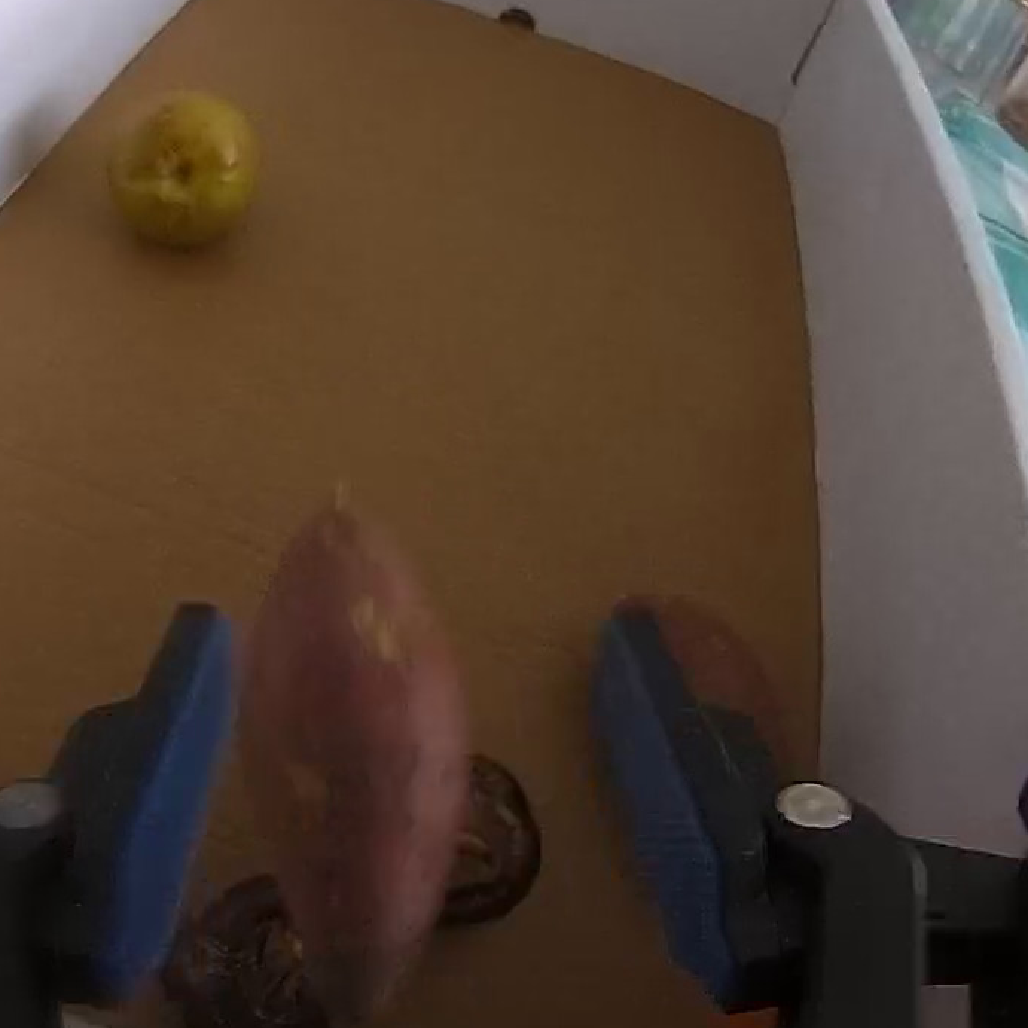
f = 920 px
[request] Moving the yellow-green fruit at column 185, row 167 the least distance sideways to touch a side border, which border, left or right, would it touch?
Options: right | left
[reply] left
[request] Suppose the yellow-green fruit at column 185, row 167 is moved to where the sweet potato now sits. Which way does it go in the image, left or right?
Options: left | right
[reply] right
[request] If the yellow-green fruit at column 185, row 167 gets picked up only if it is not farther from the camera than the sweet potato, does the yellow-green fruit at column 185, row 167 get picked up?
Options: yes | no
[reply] no
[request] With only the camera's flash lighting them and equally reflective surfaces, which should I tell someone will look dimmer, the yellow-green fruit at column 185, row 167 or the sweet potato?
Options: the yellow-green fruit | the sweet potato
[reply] the yellow-green fruit
